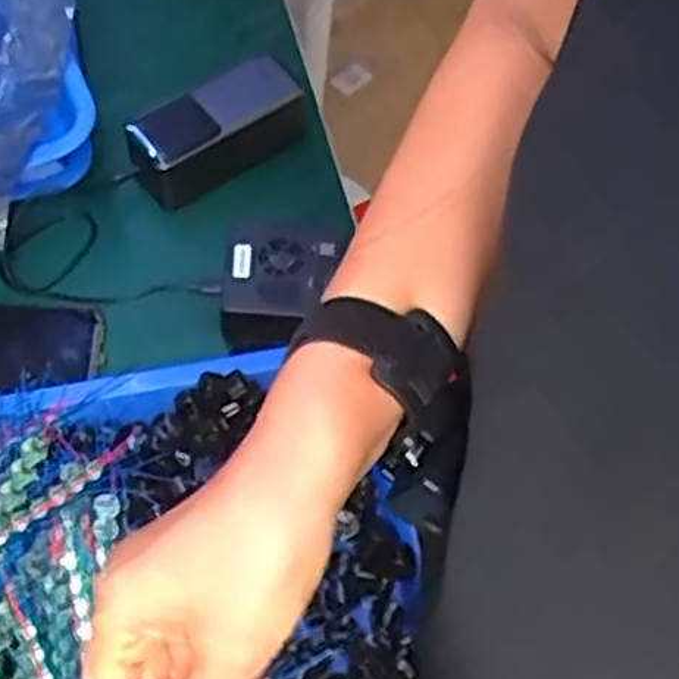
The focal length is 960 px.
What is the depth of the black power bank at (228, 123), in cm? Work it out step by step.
Edge pixels: (136, 177), (301, 88)
Actual span ≈ 13.6 cm
Apparent span = √((301 − 136)² + (177 − 88)²) = 187 px
Depth = focal length × actual span / apparent span = 960 × 13.6 / 187 = 69.8 cm
